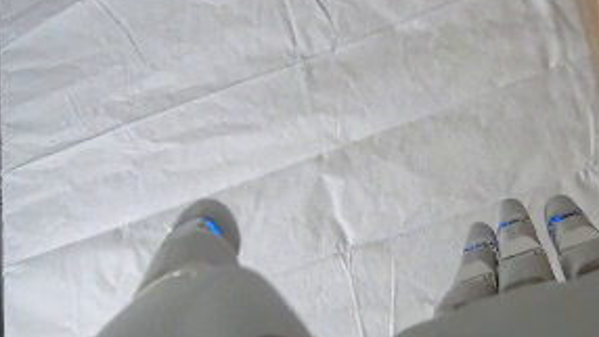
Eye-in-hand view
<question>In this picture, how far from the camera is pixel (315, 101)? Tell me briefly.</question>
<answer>Measured from the camera, pixel (315, 101) is 59.2 cm away.</answer>
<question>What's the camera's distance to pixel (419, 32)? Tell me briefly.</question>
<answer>The range from the camera to pixel (419, 32) is 54.7 cm.</answer>
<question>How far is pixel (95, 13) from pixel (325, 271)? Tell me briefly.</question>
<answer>Going straight from pixel (95, 13) to pixel (325, 271) covers 49.4 cm.</answer>
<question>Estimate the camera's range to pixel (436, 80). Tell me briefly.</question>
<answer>The distance from the camera to pixel (436, 80) is 53.1 cm.</answer>
